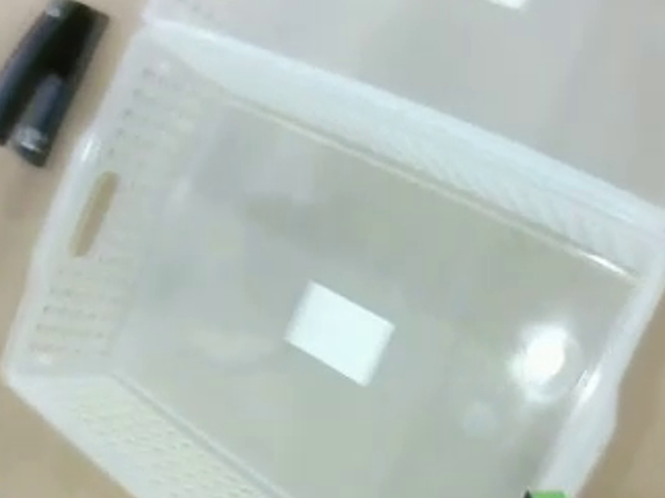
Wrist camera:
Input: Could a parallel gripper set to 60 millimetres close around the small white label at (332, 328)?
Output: Yep.
